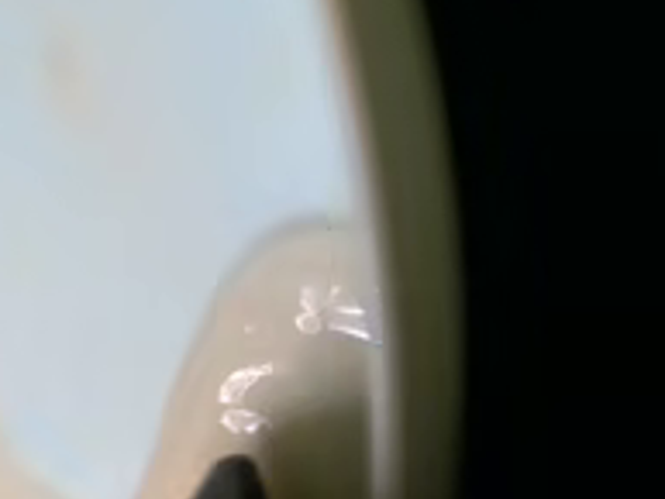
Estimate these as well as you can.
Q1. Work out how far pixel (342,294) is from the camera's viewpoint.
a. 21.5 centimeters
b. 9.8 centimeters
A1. b. 9.8 centimeters

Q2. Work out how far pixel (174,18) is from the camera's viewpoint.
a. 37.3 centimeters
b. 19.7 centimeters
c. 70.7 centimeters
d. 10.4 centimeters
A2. d. 10.4 centimeters

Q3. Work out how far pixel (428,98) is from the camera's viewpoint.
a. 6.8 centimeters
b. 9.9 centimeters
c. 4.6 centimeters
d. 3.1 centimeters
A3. b. 9.9 centimeters

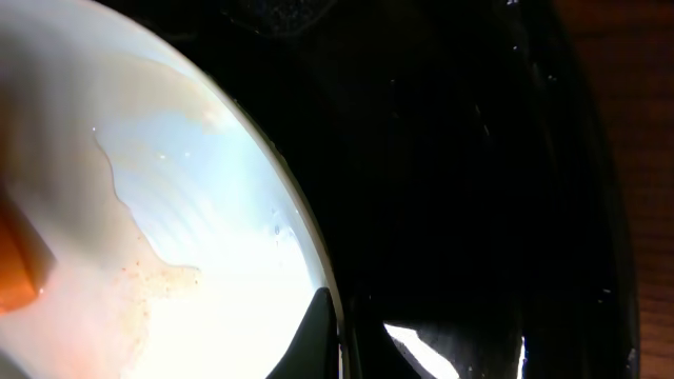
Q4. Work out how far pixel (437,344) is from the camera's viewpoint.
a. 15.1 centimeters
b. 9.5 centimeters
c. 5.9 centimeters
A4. b. 9.5 centimeters

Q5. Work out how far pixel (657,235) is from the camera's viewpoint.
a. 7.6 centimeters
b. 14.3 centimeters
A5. a. 7.6 centimeters

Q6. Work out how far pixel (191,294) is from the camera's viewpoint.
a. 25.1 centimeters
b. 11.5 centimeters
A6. b. 11.5 centimeters

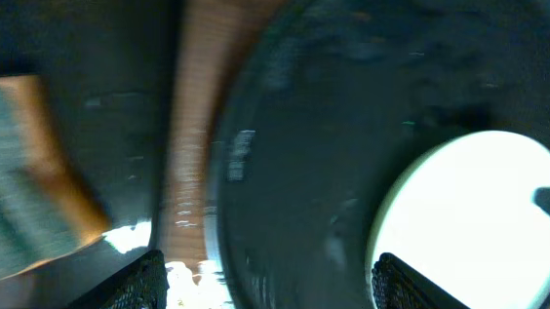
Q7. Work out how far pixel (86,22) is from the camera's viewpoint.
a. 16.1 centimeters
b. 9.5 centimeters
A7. a. 16.1 centimeters

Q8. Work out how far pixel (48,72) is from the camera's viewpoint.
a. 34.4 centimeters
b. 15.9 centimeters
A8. b. 15.9 centimeters

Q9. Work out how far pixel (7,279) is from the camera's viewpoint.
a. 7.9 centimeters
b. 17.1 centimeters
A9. b. 17.1 centimeters

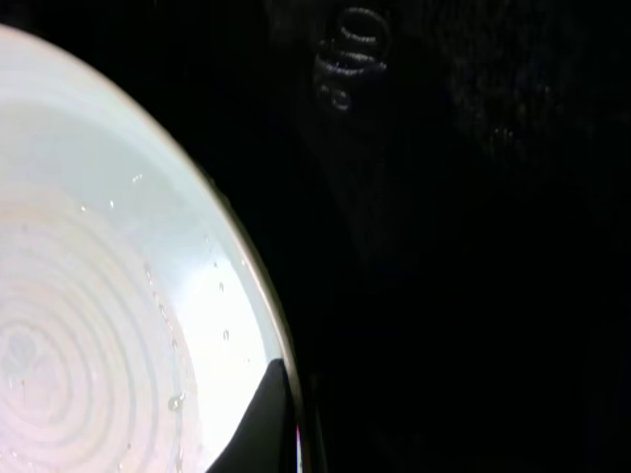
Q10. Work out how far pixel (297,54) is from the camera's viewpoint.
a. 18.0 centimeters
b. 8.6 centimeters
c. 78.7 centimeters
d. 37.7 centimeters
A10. b. 8.6 centimeters

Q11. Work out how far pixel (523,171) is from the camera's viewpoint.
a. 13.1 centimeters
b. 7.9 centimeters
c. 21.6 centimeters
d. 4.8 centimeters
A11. b. 7.9 centimeters

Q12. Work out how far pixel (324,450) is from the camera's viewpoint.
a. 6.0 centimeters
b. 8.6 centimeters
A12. a. 6.0 centimeters

